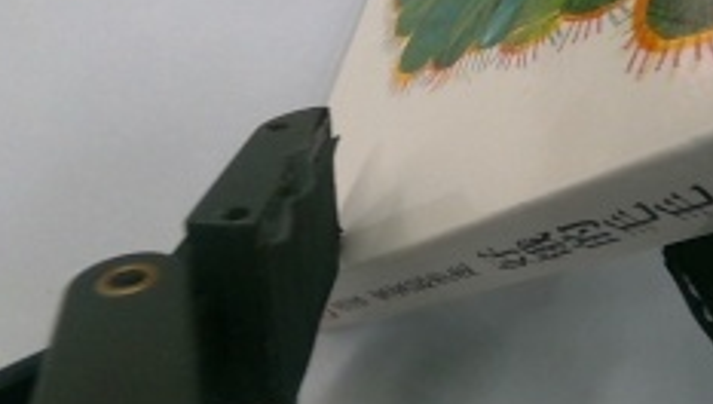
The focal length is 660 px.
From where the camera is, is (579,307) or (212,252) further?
(579,307)

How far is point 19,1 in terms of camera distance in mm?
179

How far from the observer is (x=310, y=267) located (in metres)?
0.09

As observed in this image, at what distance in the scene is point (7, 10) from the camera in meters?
0.18

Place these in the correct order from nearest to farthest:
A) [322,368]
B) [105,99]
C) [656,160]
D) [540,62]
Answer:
1. [656,160]
2. [540,62]
3. [322,368]
4. [105,99]

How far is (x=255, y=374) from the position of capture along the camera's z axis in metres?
0.08

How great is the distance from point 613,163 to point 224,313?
0.150 ft

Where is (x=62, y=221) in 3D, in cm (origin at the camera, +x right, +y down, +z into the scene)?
(-6.0, 0.4, 14.8)

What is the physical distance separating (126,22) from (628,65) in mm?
141

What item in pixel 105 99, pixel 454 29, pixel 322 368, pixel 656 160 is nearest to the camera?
pixel 656 160

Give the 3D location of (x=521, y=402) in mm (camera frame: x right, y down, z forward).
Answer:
(32, 39, 126)

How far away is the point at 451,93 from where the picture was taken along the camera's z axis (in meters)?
0.10

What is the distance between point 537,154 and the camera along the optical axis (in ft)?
0.24

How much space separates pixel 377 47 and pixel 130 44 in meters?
0.07

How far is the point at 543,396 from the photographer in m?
0.13

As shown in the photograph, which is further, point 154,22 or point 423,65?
point 154,22

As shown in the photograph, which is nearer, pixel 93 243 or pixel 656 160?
pixel 656 160

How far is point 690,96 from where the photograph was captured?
59 millimetres

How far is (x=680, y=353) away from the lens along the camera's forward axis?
12.9 centimetres

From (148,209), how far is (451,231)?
87mm

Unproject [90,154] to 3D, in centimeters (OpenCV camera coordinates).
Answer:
(-5.8, -1.1, 15.6)

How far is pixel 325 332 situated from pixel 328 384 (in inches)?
0.40

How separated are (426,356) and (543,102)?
70 millimetres
